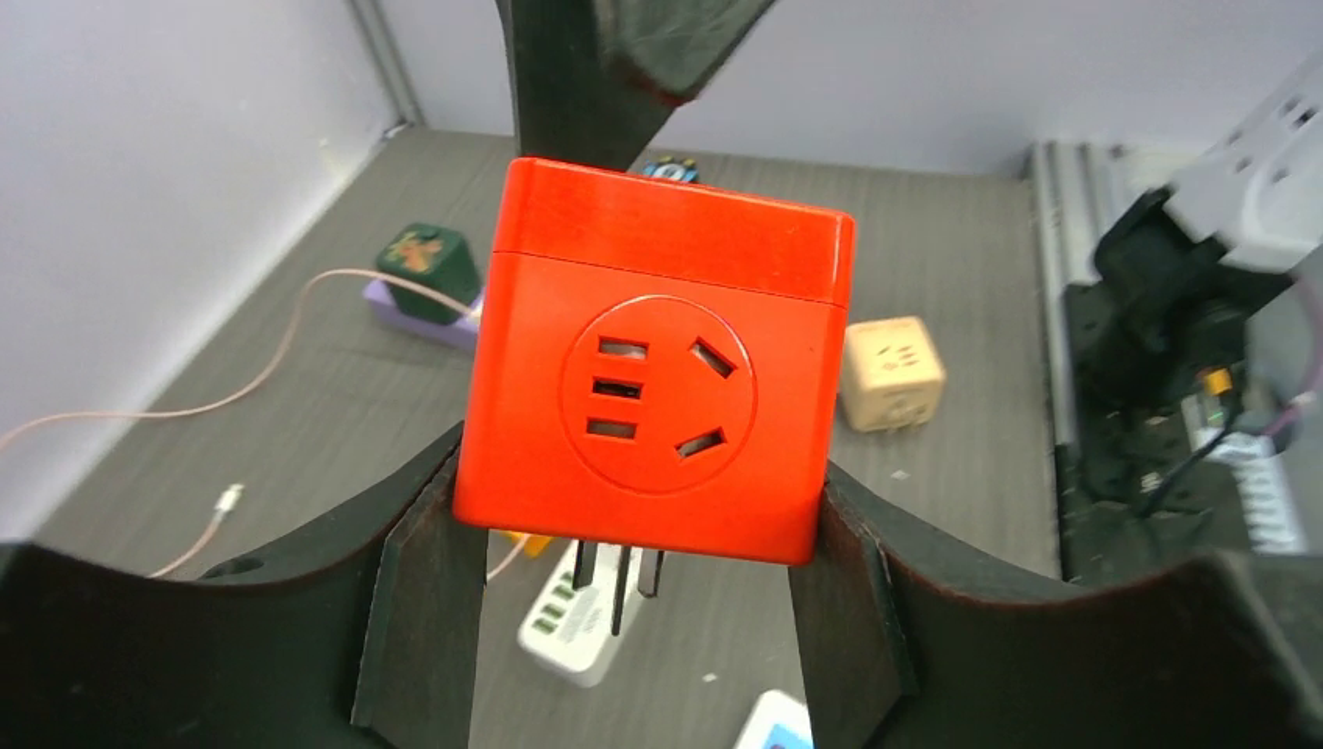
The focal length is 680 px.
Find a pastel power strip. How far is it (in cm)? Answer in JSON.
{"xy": [567, 638], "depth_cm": 38.2}
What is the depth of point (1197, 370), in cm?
41.3
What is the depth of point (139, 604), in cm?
4.3
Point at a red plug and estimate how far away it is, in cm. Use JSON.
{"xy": [659, 359], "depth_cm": 10.6}
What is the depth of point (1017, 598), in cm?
6.3
